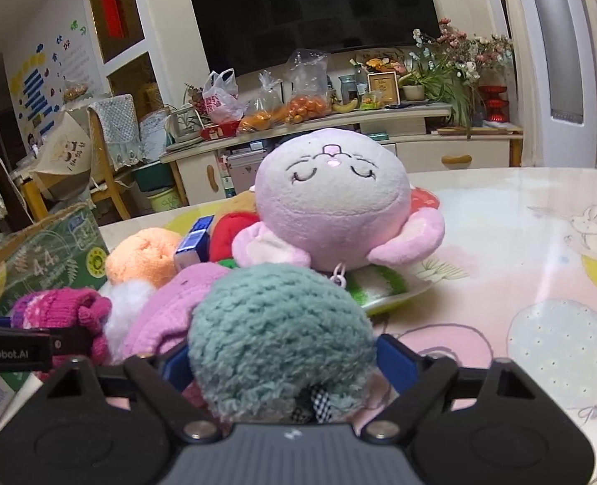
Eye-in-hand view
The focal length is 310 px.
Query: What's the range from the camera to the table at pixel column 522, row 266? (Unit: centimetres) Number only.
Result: 20
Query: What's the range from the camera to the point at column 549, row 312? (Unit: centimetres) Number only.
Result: 15
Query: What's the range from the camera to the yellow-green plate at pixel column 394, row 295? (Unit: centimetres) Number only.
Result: 19
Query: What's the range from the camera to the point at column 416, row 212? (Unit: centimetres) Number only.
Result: 19
